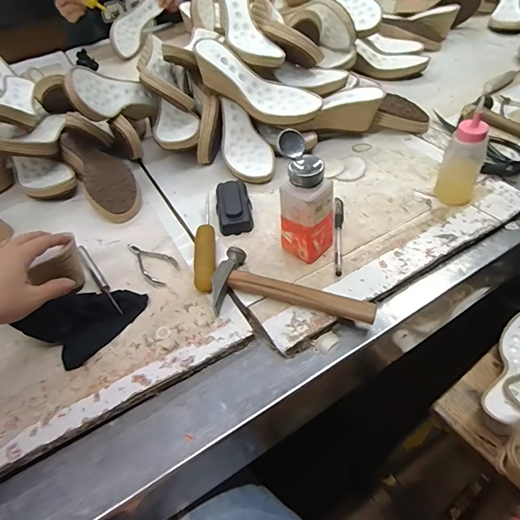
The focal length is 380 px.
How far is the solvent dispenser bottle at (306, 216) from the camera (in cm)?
48.1
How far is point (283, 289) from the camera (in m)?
0.464
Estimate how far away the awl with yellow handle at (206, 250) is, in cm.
54.7
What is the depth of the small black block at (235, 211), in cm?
59.1
